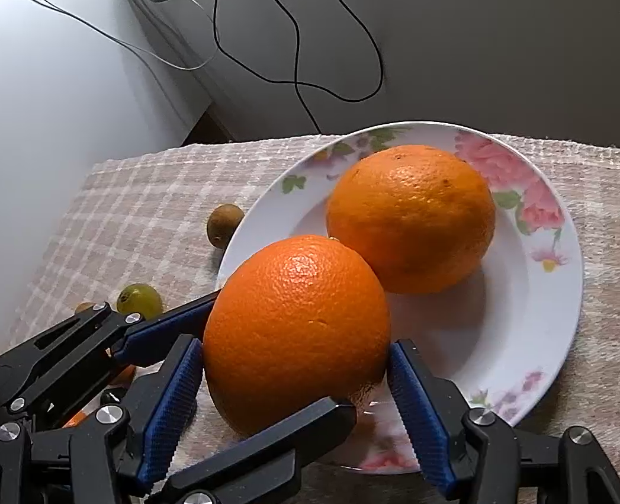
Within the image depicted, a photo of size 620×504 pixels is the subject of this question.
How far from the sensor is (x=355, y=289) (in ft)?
0.36

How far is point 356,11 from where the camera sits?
1.364 feet

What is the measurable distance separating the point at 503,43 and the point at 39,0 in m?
0.69

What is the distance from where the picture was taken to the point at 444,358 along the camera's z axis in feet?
0.49

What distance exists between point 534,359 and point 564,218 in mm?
61

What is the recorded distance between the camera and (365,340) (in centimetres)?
10.6

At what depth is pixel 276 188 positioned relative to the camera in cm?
21.3

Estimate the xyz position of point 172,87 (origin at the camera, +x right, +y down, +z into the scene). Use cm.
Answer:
(-26.0, -31.6, 61.2)

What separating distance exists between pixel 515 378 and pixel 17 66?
64.6cm

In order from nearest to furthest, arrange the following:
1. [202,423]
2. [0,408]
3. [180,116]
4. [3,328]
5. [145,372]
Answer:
[0,408] → [202,423] → [145,372] → [3,328] → [180,116]

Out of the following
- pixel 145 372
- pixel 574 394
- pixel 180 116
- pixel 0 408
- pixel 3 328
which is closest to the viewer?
pixel 0 408

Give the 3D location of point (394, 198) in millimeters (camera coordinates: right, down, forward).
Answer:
(30, -19, 128)

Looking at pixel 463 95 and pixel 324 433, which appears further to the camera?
pixel 463 95

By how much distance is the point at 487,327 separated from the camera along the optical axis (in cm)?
14.6

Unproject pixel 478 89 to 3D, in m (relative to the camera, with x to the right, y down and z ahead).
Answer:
(0.251, -0.238, 0.460)

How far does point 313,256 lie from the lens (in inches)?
4.51

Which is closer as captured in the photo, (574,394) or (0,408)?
(0,408)

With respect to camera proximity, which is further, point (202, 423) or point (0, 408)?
point (202, 423)

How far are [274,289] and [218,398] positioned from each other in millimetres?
42

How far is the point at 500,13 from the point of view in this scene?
0.34 m

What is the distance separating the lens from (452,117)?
0.53 metres

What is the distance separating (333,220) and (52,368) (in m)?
0.13

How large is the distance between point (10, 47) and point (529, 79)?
75.4 cm
